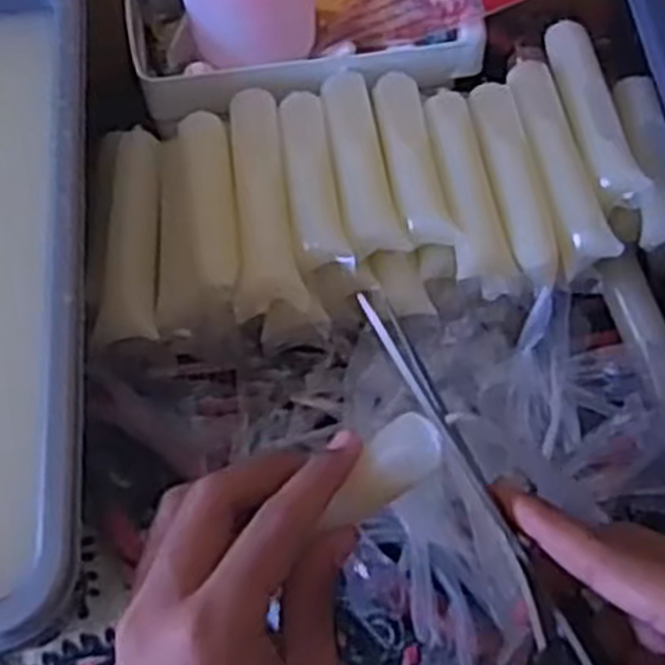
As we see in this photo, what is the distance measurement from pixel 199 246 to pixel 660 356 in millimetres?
244

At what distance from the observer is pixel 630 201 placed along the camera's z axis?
50.0 cm

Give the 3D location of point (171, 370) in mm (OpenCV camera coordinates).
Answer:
(-84, 19, 537)

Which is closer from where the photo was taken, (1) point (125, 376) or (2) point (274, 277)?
(2) point (274, 277)

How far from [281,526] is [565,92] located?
29.6cm

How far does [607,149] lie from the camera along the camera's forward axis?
0.507m

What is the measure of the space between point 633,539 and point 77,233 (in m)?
0.260

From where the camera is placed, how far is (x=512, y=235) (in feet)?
1.604

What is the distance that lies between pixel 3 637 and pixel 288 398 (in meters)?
0.194

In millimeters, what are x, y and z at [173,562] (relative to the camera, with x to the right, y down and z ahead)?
(-55, 78, 363)

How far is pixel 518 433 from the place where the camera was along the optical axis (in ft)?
1.604

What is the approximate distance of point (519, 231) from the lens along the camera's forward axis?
0.489 meters

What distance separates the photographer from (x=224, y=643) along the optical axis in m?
0.338

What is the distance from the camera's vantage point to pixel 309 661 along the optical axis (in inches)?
14.42

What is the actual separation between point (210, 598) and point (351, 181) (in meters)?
0.232

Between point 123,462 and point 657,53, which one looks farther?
point 123,462

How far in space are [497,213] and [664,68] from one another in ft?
0.351

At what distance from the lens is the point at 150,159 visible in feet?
1.747

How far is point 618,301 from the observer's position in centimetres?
53.0

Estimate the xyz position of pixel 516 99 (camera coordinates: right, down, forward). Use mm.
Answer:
(100, -126, 521)

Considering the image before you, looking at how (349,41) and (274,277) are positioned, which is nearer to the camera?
(274,277)
